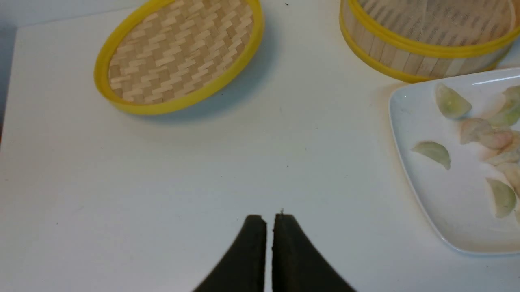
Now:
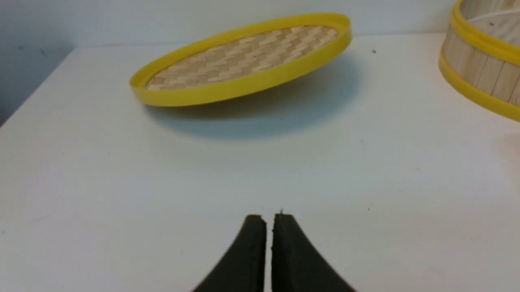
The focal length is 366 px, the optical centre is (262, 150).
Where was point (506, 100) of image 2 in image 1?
[378, 60]
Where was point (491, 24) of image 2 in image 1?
out of view
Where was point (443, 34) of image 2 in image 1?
out of view
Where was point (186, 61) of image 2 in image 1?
[129, 37]
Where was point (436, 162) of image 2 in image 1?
[329, 120]
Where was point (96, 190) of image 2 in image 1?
[104, 180]
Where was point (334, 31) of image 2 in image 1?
[250, 10]
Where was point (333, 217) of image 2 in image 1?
[265, 174]
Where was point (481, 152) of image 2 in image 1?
[358, 106]
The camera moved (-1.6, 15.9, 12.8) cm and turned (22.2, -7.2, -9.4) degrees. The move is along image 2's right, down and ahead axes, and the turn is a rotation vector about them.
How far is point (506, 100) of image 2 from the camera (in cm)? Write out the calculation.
Same point in image 1: (378, 60)
Lens distortion: small
Without the rotation = (378, 60) rotated by (-22.2, 7.2, 9.4) degrees = (432, 228)
Parallax in y = 228 - 100 = 128 px
Pixels from centre = 228 - 150 = 78 px
Depth = (focal length * move down - pixels from centre * move ahead) / parallax = (366 * 15.9 - 78 * 12.8) / 128 = (5819.4 - 998.4) / 128 = 4821 / 128 = 37.7 cm
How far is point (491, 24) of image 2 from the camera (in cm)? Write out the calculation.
Same point in image 1: out of view, so can't triangulate
Estimated depth ~ 50.2 cm
